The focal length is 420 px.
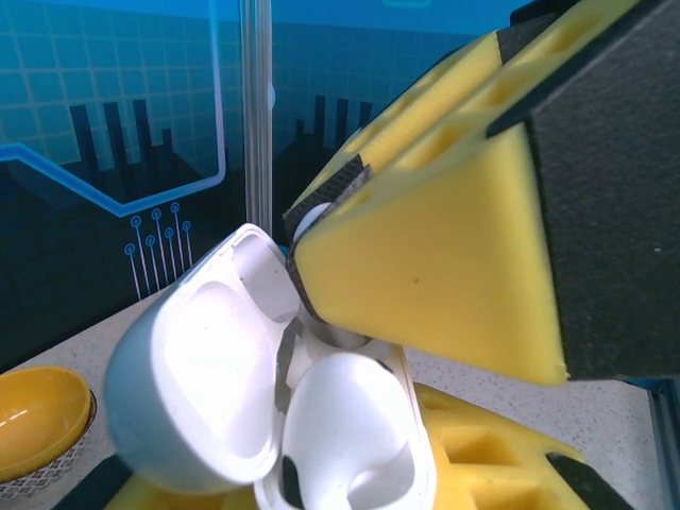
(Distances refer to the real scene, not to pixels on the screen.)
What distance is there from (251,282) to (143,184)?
2.019 feet

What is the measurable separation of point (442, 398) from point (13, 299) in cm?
58.9

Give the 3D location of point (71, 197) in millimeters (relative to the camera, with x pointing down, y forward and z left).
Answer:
(-73, 524, 343)

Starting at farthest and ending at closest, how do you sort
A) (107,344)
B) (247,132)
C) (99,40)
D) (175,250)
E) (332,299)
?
(247,132)
(175,250)
(107,344)
(99,40)
(332,299)

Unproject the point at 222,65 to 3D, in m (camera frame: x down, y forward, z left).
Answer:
(-0.311, 0.677, 0.193)

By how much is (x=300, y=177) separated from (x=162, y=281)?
1.006ft

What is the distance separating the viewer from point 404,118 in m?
0.088

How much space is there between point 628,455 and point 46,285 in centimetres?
72.3

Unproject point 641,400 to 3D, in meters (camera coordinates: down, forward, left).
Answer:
(0.188, 0.528, -0.389)

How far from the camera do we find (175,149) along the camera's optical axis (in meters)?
0.644

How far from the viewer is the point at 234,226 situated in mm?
812

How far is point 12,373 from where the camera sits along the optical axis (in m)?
0.392

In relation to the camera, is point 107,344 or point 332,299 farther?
point 107,344

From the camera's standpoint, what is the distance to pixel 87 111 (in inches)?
20.19

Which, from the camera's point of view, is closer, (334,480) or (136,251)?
(334,480)

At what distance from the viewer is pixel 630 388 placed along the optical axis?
1.794ft

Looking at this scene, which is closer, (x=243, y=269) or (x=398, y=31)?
(x=243, y=269)

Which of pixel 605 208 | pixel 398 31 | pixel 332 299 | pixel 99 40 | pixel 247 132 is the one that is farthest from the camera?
pixel 247 132

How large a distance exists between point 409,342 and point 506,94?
0.038 meters

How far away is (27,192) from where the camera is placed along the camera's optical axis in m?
0.478

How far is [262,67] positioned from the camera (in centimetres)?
70.9

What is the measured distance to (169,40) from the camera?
1.913 feet
